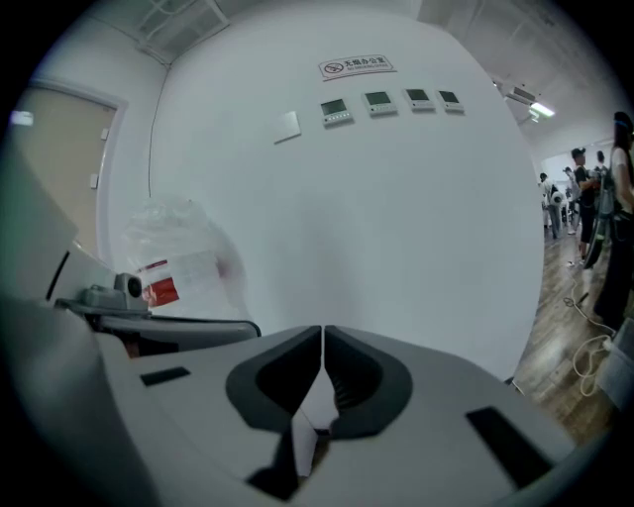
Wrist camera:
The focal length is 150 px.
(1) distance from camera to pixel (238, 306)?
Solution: 18.7 inches
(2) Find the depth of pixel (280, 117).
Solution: 14.2 inches
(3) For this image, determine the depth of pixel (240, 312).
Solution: 18.8 inches
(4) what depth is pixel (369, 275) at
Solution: 15.4 inches
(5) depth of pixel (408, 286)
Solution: 14.8 inches
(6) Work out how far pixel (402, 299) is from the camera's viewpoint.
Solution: 15.1 inches
